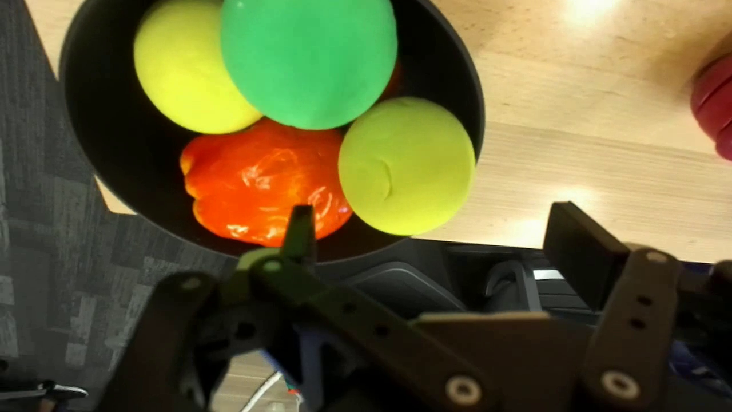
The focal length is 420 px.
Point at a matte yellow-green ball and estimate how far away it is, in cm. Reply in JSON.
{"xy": [408, 155], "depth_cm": 16.7}
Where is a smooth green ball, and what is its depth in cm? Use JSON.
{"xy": [309, 49], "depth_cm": 13.6}
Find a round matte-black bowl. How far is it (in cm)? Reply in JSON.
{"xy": [133, 142], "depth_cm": 19.5}
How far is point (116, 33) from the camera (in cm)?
15.9
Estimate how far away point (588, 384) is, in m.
0.068
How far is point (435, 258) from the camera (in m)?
1.434
